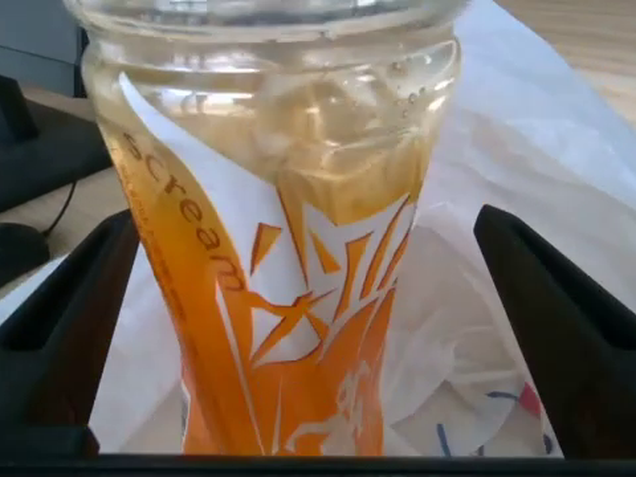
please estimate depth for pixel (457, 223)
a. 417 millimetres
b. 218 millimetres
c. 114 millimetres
b. 218 millimetres
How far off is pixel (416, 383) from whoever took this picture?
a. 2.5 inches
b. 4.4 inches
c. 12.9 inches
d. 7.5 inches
d. 7.5 inches
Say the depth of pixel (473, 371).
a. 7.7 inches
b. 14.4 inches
a. 7.7 inches
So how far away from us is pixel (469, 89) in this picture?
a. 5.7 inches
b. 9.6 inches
a. 5.7 inches
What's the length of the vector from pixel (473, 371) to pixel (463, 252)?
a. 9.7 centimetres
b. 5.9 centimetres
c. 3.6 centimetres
b. 5.9 centimetres
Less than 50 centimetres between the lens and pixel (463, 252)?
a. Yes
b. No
a. Yes
